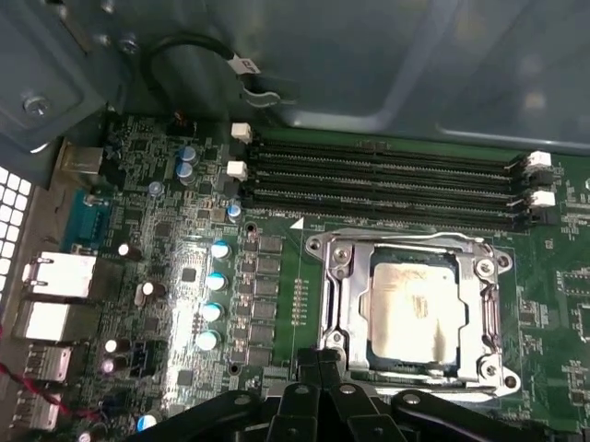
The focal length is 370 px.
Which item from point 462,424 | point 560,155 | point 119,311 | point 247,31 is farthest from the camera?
point 560,155

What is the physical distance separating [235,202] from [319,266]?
5.1 cm

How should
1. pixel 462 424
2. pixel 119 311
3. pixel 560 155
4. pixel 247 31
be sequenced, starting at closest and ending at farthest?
pixel 462 424, pixel 247 31, pixel 119 311, pixel 560 155

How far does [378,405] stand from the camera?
0.359 ft

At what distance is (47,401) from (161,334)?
0.157ft

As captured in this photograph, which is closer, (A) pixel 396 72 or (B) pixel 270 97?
(A) pixel 396 72

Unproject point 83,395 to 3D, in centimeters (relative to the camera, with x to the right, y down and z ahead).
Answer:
(-9.2, 7.5, 15.8)

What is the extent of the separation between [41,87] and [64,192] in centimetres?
5.6

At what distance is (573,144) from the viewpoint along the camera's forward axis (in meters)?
0.191

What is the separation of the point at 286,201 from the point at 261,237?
2.3cm

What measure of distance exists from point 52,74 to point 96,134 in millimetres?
66

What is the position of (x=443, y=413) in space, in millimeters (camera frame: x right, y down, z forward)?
(42, 53, 101)

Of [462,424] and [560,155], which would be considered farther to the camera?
[560,155]

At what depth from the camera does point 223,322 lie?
0.554 ft

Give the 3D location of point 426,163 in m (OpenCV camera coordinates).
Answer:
(0.070, -0.032, 0.190)

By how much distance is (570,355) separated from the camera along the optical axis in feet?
0.561

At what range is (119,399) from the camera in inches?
6.18

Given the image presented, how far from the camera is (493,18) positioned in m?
0.121

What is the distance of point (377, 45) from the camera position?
140mm

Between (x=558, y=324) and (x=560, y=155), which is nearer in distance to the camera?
(x=558, y=324)

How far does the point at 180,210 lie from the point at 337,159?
84 mm

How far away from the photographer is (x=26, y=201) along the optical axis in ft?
0.463

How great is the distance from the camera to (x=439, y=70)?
0.147 m
